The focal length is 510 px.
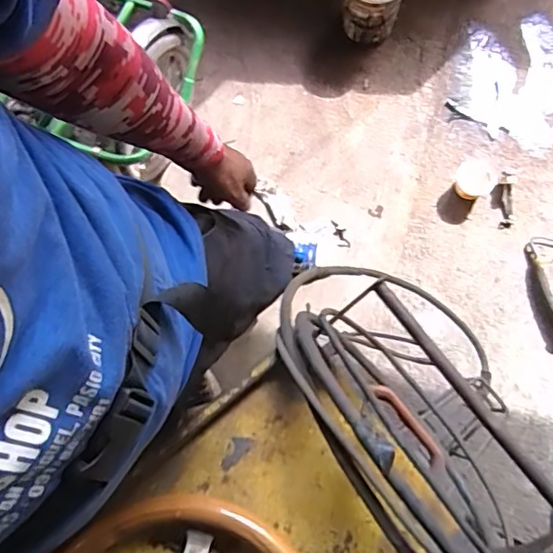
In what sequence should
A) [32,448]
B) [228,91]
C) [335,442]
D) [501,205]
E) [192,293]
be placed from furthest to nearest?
[228,91] → [501,205] → [335,442] → [192,293] → [32,448]

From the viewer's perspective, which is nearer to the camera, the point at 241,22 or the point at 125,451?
the point at 125,451

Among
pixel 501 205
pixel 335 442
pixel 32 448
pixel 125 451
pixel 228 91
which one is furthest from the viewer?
pixel 228 91

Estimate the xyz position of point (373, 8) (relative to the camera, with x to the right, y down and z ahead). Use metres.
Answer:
(0.273, -0.749, 1.308)

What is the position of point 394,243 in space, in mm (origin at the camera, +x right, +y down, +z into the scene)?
(329, -97, 1384)

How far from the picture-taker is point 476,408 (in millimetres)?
596

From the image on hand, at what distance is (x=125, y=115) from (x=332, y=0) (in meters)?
1.184

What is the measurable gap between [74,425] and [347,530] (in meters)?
0.489

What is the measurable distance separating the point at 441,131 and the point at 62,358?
136.9 cm

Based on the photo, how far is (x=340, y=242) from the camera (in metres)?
1.374

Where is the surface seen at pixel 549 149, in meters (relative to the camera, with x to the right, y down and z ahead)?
(0.794, -0.369, 1.382)

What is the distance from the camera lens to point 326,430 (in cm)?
64.0

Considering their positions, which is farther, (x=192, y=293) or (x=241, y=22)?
(x=241, y=22)

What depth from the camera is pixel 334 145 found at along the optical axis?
1.434 m

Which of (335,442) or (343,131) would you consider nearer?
(335,442)

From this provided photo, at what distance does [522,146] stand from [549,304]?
0.459 m

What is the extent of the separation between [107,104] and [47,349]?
20.7 centimetres

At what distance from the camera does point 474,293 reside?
133.1 centimetres

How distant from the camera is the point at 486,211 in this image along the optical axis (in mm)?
1365

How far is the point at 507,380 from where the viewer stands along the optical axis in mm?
1302

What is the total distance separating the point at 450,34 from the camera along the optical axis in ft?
4.928

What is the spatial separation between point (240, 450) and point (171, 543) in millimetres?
127

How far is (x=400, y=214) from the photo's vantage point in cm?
139.5
